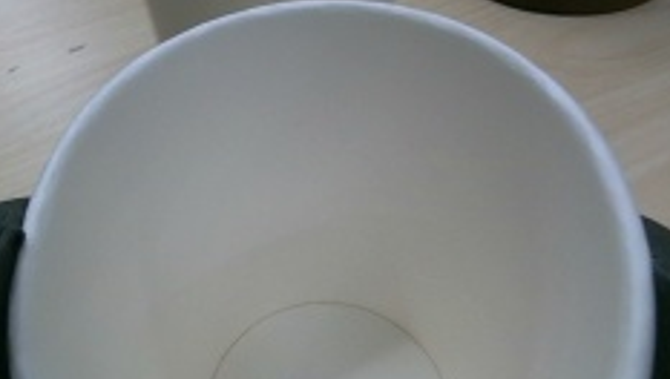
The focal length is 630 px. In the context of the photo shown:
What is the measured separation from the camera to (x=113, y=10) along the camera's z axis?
0.313m

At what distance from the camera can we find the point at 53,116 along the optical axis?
25.2 centimetres

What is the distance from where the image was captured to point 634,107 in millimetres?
264

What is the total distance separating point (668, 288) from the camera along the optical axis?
7.4 centimetres

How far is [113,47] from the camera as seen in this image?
0.947 feet

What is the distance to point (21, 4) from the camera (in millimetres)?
320

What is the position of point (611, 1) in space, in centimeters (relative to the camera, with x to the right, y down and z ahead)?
(12.6, -8.8, 31.0)

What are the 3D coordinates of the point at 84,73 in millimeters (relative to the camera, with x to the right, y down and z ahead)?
(-116, -54, 275)

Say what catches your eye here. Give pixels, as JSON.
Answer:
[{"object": "cup", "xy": [337, 314]}]

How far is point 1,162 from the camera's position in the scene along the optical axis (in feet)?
0.757

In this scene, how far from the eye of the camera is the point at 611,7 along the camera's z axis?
1.024 feet
